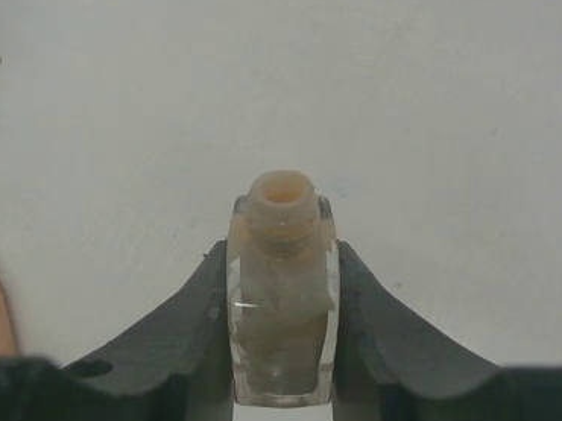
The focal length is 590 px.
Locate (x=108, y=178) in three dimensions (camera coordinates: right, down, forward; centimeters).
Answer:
(-13.7, -2.6, 47.3)

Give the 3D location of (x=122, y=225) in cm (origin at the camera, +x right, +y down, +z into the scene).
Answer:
(-12.3, 1.1, 46.4)

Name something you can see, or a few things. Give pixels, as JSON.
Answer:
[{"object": "open clear polish bottle", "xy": [281, 283]}]

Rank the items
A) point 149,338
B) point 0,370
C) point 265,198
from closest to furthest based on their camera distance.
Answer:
point 0,370, point 149,338, point 265,198

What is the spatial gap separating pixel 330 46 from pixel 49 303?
11.71 inches

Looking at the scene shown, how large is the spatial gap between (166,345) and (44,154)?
1.449 ft

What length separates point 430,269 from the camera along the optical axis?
42.8 centimetres

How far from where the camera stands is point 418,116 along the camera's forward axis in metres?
0.451

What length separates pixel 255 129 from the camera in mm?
465

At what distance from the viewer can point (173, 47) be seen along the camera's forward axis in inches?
19.21

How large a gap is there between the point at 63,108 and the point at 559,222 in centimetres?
39.8

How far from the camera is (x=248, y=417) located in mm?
425

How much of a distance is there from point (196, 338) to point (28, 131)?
1.492 feet

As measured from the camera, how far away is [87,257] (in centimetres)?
46.2

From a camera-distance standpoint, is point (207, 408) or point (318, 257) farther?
point (318, 257)

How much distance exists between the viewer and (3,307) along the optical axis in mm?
445

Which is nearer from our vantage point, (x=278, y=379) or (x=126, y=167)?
(x=278, y=379)

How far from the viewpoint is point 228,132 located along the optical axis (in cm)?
46.7
